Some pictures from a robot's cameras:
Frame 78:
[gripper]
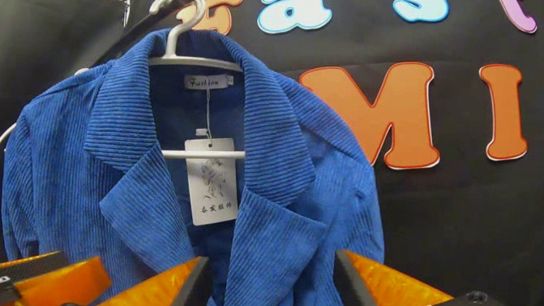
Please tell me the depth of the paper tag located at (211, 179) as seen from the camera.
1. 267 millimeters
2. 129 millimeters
1. 267 millimeters
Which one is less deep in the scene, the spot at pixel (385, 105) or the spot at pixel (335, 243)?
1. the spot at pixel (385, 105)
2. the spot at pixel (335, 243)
2. the spot at pixel (335, 243)
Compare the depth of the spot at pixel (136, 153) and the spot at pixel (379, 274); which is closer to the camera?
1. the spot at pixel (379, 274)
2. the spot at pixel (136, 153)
1. the spot at pixel (379, 274)
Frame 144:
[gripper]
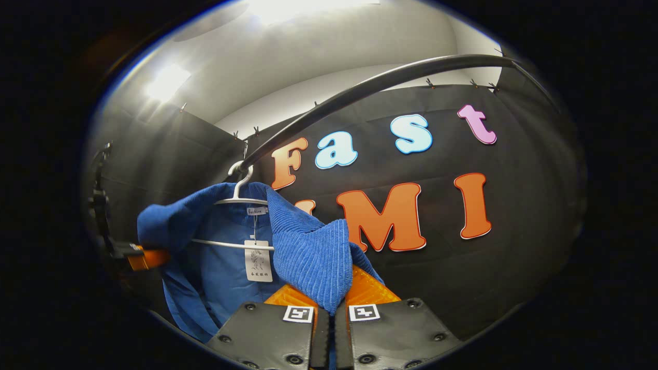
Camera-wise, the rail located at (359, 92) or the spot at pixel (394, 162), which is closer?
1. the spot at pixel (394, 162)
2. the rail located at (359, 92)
2. the rail located at (359, 92)
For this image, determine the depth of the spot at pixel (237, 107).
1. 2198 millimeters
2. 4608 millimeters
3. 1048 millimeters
1. 2198 millimeters
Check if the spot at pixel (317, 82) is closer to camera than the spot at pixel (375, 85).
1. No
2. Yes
1. No
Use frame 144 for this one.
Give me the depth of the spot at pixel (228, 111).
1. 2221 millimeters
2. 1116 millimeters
1. 2221 millimeters
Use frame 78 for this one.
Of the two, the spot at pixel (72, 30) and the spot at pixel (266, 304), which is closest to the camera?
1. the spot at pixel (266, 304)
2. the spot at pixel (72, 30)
1. the spot at pixel (266, 304)
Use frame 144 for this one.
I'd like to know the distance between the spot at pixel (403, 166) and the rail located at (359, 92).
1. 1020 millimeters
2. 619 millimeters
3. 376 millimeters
2. 619 millimeters
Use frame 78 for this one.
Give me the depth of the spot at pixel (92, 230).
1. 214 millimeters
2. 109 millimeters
1. 214 millimeters
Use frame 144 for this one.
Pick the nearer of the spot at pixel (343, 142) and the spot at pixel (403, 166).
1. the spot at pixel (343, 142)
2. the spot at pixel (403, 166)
2. the spot at pixel (403, 166)
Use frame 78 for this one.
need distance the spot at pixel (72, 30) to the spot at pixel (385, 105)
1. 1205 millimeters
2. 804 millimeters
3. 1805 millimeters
1. 1205 millimeters
